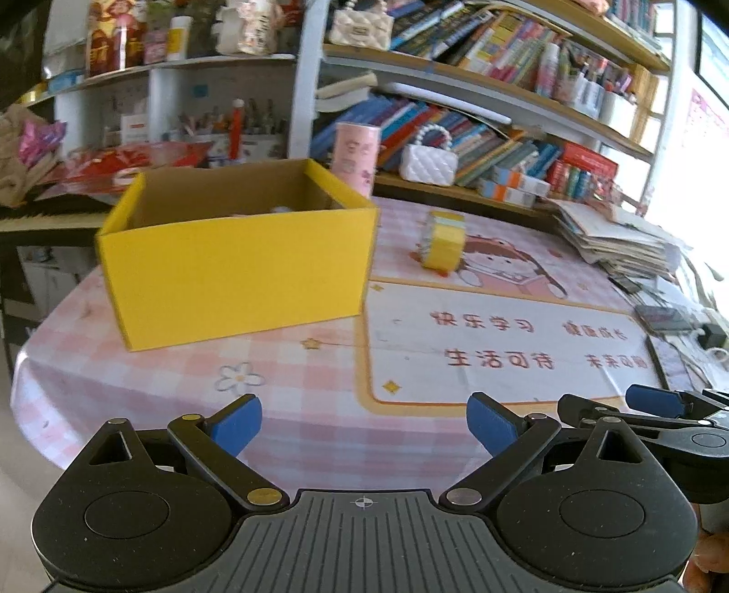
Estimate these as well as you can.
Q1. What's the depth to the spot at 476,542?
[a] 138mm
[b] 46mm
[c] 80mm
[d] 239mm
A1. b

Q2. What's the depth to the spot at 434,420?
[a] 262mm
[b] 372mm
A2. a

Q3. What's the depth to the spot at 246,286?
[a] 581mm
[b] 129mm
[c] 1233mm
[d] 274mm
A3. d

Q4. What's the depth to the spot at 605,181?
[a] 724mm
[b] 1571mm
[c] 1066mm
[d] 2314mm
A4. a

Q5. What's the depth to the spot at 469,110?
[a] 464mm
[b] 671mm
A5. b

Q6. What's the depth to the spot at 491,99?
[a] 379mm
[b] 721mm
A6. b

